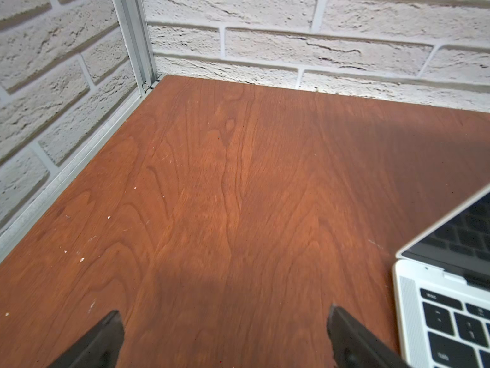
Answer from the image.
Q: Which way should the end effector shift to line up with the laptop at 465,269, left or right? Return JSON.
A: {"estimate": "right"}
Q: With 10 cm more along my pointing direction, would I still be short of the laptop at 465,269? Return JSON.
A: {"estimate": false}
